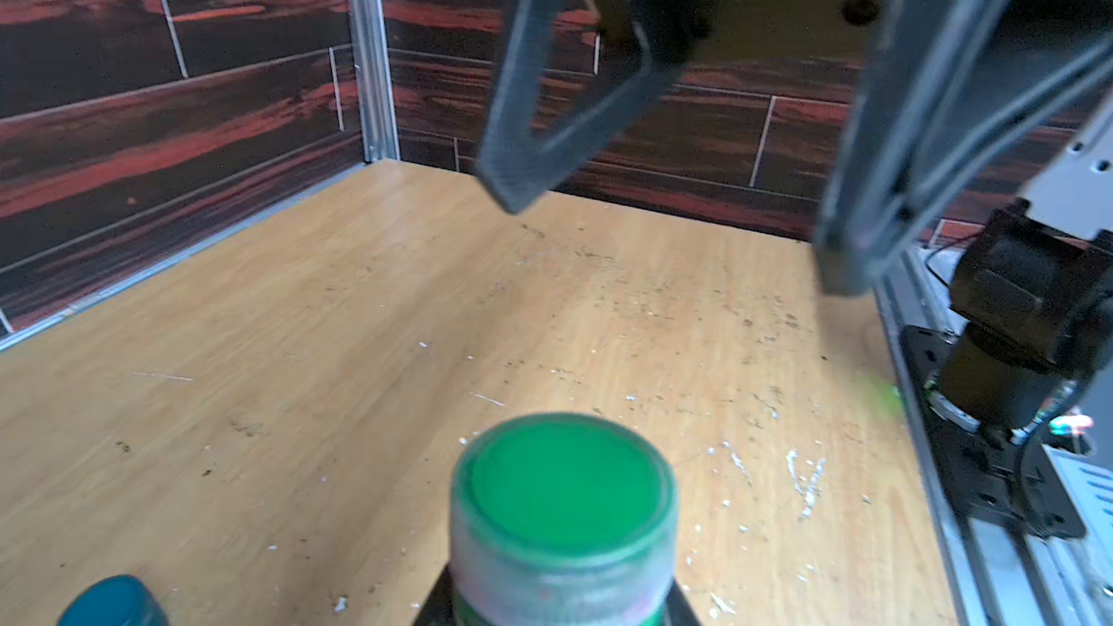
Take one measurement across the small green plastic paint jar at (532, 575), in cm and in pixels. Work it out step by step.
True span ~ 2.9 cm
Opposite edges: (452, 574), (671, 577)
Span in the image = sqrt((671 - 452)**2 + (577 - 574)**2) = 219 px
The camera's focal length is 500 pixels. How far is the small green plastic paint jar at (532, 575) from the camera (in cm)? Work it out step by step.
Depth = focal length * true span / span in the image = 500 * 2.9 / 219 = 6.6 cm
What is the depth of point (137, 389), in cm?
37.5
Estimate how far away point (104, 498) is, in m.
0.304
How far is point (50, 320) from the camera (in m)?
0.456
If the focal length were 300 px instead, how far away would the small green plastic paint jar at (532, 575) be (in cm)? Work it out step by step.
Depth = focal length * true span / span in the image = 300 * 2.9 / 219 = 4.0 cm
